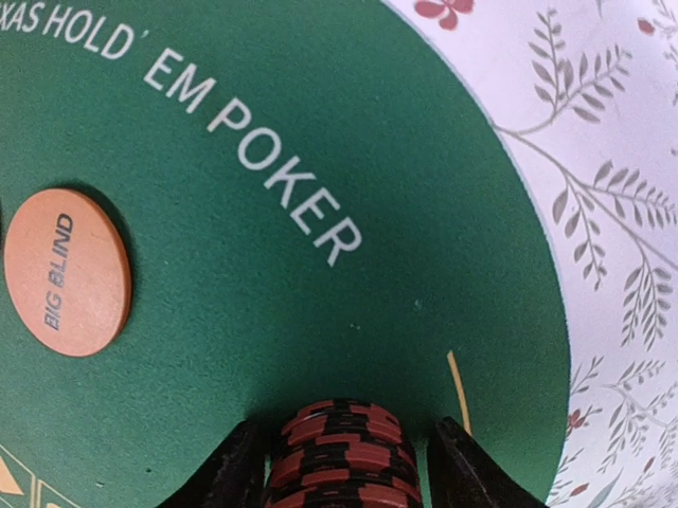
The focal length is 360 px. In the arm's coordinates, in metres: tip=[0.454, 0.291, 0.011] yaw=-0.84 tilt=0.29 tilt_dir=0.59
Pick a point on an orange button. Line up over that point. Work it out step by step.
Orange button: at (67, 264)
Where the gripper would land: (345, 434)
Gap right in the image ≈ -0.074 m
Gap up in the image ≈ 0.053 m
Image right, in the arm's axes = (cos(yaw), sin(yaw)) = (cos(-0.84), sin(-0.84)) = (0.667, -0.745)
Image up, in the arm's axes = (-sin(yaw), cos(yaw)) = (0.745, 0.667)
Move = gap right × image right + gap up × image up = -0.074 × (0.667, -0.745) + 0.053 × (0.745, 0.667) = (-0.010, 0.090) m
Goal = tip + move = (0.454, 0.291) + (-0.010, 0.090) = (0.444, 0.381) m
Distance to move = √((-0.010)² + 0.090²) = 0.091 m
Lined up to begin with (within 0.02 m)? 0.091 ≥ 0.02, so no
